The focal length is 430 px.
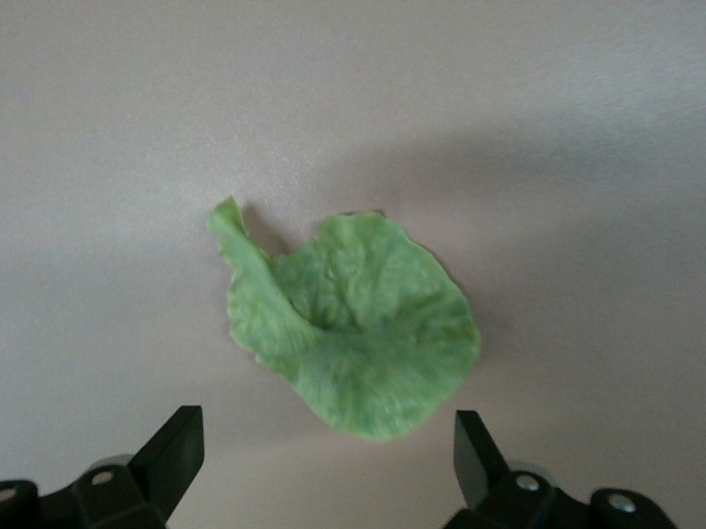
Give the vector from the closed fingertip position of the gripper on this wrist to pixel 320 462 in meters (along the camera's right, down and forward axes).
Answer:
(-0.009, 0.044, 0.069)

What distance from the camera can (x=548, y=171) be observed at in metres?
0.201

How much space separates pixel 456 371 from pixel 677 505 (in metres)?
0.148

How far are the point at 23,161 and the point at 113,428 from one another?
14.7 cm

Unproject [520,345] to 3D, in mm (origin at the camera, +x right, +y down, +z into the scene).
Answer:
(83, 39, 217)

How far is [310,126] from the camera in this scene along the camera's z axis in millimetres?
201

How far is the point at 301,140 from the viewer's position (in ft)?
0.664

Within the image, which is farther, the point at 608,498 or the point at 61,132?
the point at 61,132

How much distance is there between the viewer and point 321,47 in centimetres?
19.5

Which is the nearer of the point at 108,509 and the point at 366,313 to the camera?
the point at 108,509

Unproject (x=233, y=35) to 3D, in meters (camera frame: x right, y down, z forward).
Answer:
(-0.057, -0.107, 0.195)

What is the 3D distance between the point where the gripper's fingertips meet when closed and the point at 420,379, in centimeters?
6.3

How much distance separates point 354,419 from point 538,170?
151 millimetres

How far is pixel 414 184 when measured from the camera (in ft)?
0.670

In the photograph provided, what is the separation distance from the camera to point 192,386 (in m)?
0.228

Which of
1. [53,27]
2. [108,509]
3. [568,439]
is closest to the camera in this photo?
[108,509]

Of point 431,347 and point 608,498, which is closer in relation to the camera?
point 608,498

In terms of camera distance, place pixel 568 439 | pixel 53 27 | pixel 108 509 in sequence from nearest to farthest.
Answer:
pixel 108 509, pixel 53 27, pixel 568 439

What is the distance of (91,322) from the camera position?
0.223 meters

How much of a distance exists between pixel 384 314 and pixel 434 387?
0.044 meters

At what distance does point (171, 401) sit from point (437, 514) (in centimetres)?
15.9

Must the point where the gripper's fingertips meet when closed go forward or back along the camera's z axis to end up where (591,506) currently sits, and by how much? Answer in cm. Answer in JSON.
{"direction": "back", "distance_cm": 6.7}

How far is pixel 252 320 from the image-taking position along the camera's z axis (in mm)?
215

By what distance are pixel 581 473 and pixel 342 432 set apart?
13.2 centimetres

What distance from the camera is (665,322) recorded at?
21.1 cm

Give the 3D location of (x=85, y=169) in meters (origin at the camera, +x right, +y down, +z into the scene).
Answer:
(-0.133, -0.049, 0.209)

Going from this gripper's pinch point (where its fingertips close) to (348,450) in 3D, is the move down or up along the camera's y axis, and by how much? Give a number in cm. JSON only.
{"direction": "down", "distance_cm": 3.6}
